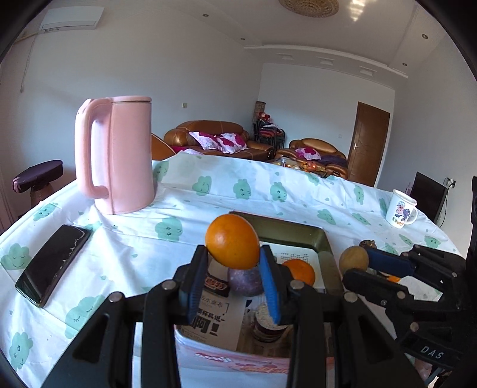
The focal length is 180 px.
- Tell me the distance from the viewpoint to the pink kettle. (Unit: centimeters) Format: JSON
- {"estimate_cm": 25.4}
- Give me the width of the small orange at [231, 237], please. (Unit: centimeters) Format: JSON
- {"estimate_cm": 3.4}
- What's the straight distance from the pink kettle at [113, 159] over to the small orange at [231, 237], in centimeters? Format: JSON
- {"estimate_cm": 26.7}
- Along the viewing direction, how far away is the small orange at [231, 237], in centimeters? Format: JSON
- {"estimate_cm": 10.9}
